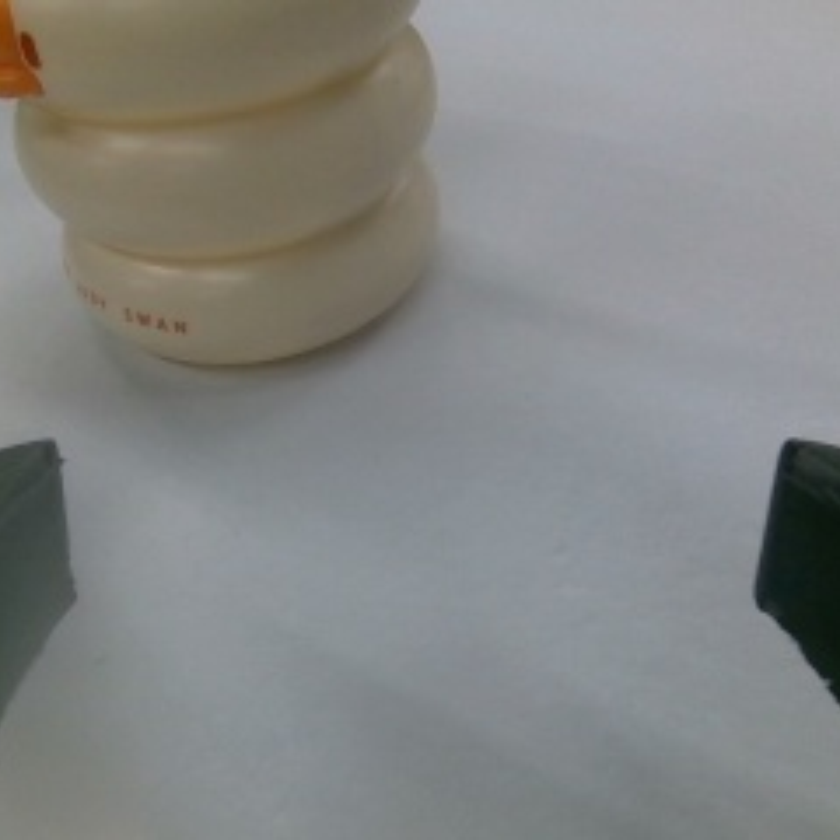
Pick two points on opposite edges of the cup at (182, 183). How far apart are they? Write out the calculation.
Actual span ≈ 9.8 cm
Edges: (29, 183), (432, 183)
Span in the image = 432 - 29 = 403 px
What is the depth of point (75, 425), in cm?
18.7
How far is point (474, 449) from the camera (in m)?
0.168
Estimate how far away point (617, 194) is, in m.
0.233
